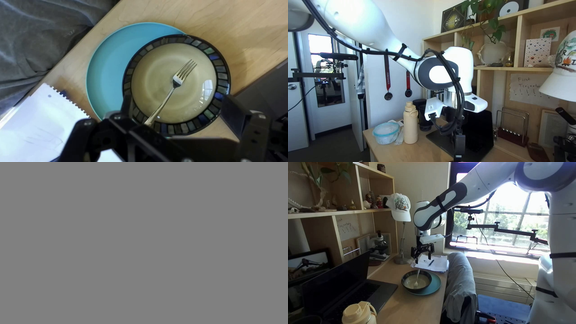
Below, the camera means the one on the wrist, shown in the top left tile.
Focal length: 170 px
- please estimate depth for the counter at [231, 24]
(in cm) Roughly is fine.
- It's 33 centimeters away.
- What's the range from the camera to the fork at [176, 84] in cm? Roughly is fine.
- About 35 centimeters from the camera.
- Depth to the blue plate at [106, 74], please. (in cm) Roughly is fine.
- 35 centimeters from the camera.
